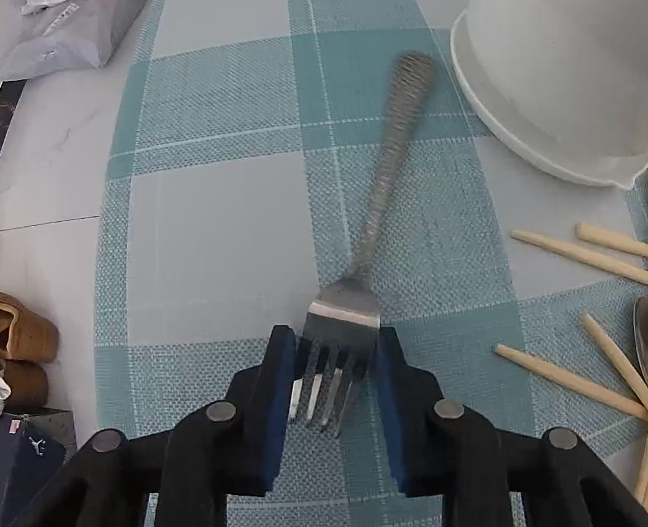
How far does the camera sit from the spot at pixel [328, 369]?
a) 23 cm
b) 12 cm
b)
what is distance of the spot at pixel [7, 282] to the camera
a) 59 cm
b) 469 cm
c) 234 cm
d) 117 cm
a)
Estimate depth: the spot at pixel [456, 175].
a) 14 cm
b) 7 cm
a)
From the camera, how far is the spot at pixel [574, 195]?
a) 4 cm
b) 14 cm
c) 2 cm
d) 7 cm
b)
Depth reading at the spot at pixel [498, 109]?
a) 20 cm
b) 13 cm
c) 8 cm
b)
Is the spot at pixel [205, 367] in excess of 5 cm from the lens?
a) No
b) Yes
b)
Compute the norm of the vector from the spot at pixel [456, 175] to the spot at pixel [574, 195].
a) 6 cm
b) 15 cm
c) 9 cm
a)
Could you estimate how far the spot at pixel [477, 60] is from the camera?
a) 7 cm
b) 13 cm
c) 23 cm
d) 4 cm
b)
